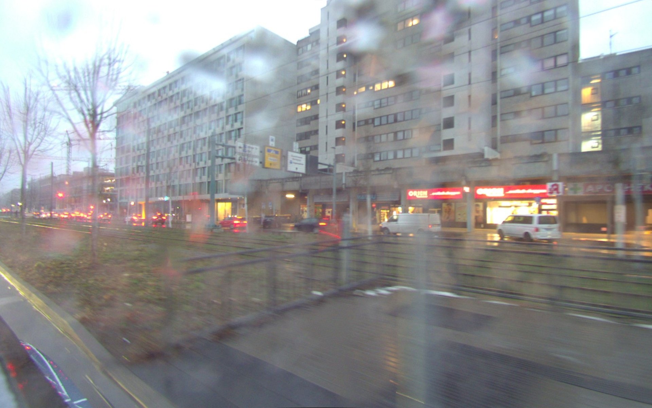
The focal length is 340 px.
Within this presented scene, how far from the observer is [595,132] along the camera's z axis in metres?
42.3

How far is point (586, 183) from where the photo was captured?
27420mm

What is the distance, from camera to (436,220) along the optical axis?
27.7 metres

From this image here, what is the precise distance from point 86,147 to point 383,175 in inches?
1267

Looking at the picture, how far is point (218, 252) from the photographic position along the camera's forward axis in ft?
40.1

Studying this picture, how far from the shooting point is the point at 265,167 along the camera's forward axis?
96.0ft

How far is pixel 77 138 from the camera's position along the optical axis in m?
8.49

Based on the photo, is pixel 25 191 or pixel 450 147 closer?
pixel 25 191

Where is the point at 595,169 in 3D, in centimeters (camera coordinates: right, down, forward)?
(2094, -248, 2581)

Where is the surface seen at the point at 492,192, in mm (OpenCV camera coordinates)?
(16143, -973, 31917)

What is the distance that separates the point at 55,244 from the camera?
15119mm

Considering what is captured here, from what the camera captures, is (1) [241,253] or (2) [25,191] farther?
(2) [25,191]

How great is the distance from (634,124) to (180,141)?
74.4 meters

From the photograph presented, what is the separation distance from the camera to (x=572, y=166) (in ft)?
87.9

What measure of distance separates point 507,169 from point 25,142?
3298 centimetres

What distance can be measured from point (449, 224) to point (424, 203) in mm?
4057

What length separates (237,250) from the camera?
13564 millimetres

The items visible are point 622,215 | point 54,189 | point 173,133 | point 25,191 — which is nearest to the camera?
point 622,215

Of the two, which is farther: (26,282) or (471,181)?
(471,181)

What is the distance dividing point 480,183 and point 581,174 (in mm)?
9787

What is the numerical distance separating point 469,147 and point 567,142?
10.0m

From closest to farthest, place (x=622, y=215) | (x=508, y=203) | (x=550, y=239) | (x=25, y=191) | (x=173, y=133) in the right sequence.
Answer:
(x=622, y=215) < (x=25, y=191) < (x=550, y=239) < (x=508, y=203) < (x=173, y=133)

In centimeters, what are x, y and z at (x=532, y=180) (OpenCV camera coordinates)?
(2164, -221, 3460)
